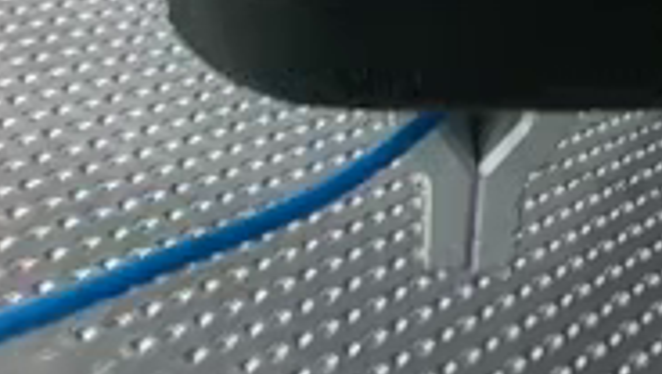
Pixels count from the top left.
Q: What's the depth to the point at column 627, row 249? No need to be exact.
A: The depth of the point at column 627, row 249 is 21 in.
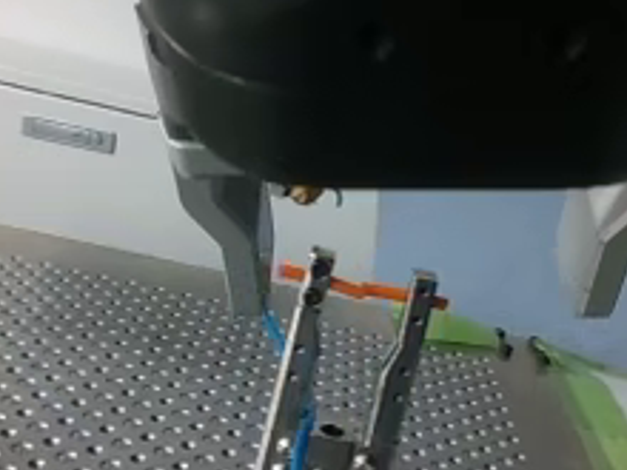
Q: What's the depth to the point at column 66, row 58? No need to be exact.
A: The depth of the point at column 66, row 58 is 49 in.
